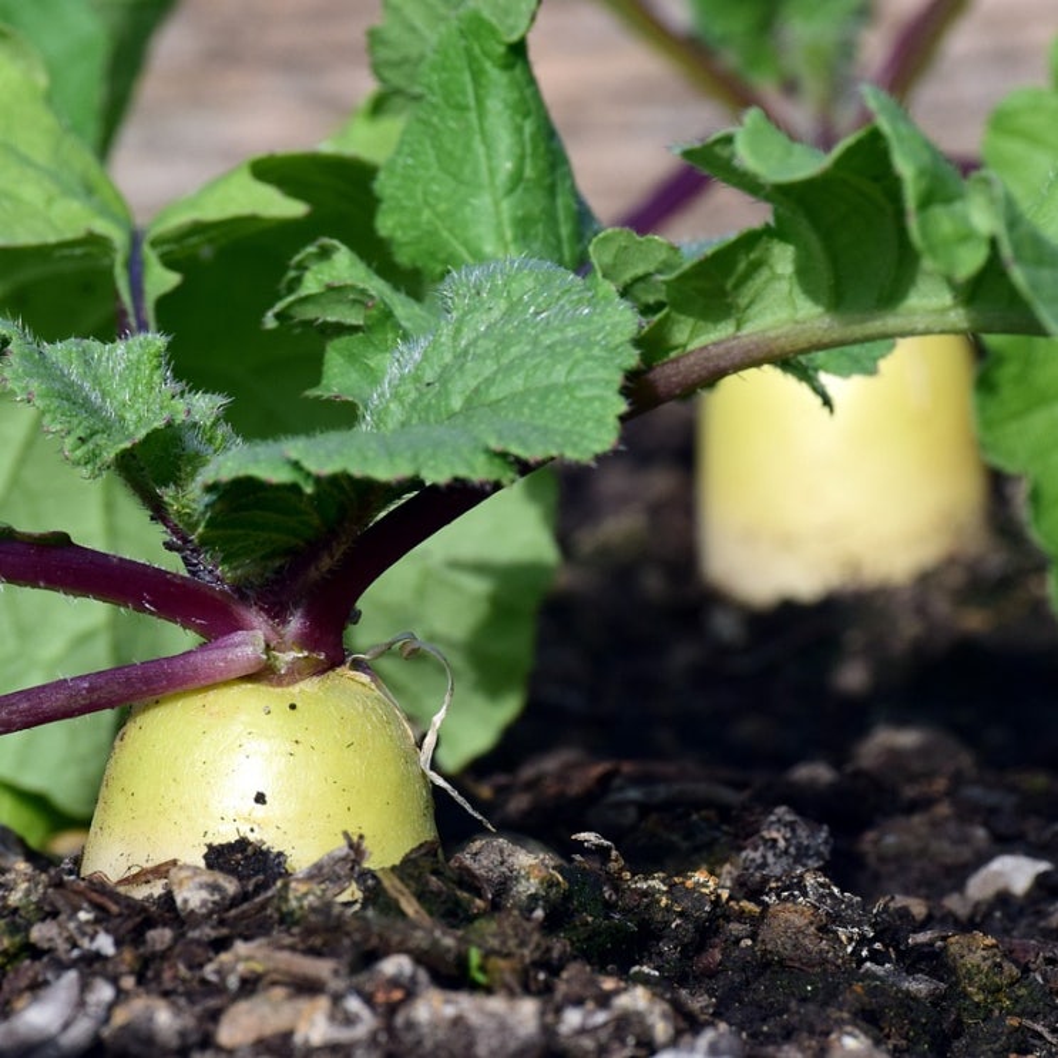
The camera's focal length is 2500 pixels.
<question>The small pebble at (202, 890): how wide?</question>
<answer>roughly 0.8 cm</answer>
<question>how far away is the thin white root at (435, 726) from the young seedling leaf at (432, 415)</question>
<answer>roughly 5.4 cm</answer>
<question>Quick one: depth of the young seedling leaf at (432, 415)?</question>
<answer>roughly 38.3 cm</answer>
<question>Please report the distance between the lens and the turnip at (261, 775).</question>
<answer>roughly 39.5 cm</answer>
